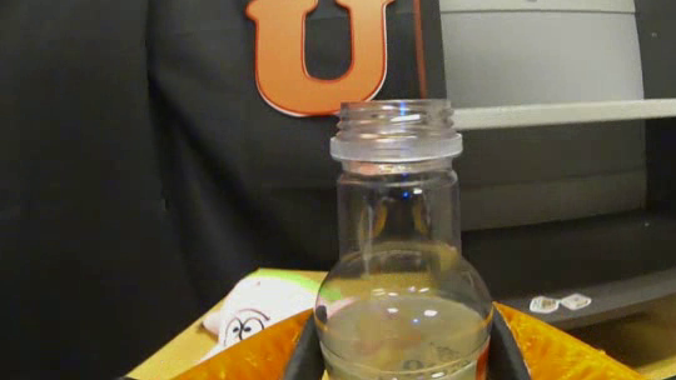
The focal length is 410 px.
the spot at pixel (x=128, y=65) camera depth: 0.709 m
3D dist the dark cabinet at pixel (x=571, y=55) to the spot at pixel (x=512, y=339): 0.522 m
nearer to lens (the dark cabinet at pixel (x=571, y=55) / the spot at pixel (x=512, y=339)): The spot at pixel (x=512, y=339)
further back: the spot at pixel (x=604, y=234) or the spot at pixel (x=448, y=265): The spot at pixel (x=604, y=234)
camera-to-spot at pixel (x=557, y=254) distance: 0.399 m
the spot at pixel (x=586, y=154) behind the spot at pixel (x=626, y=111) (depth): 0.231 m
